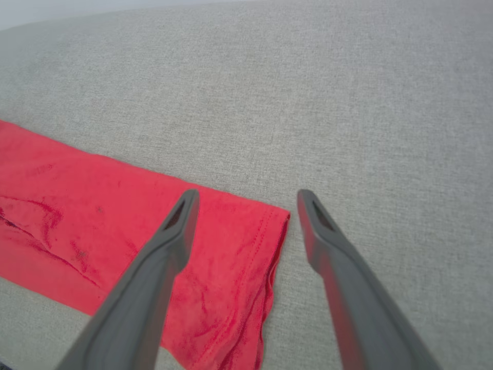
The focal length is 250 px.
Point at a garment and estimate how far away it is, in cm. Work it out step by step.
Position in the image: (46, 212)
Edge pixels: (76, 308), (123, 162)
Size in the image = sqrt((123 - 76)^2 + (308 - 162)^2) = 153 px
Physical size: about 13.7 cm
Distance = focal length * physical size / size in the image = 250 * 13.7 / 153 = 22.4 cm
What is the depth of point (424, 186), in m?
0.197
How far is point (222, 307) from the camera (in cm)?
18.8
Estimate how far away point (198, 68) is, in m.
0.298
